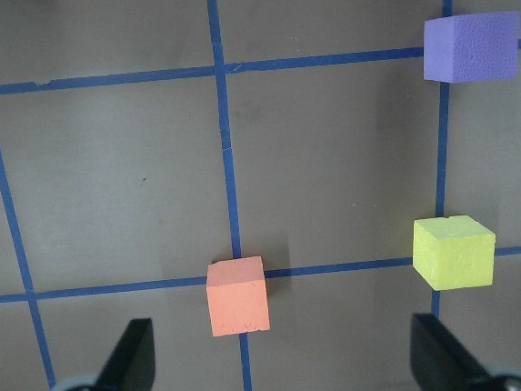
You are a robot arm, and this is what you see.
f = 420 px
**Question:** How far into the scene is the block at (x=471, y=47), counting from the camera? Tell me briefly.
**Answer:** The depth is 38 centimeters.

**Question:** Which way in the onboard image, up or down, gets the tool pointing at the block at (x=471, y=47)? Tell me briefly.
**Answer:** I'd say up.

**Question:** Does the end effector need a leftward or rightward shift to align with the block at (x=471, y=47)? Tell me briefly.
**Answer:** Right, as far as I can tell.

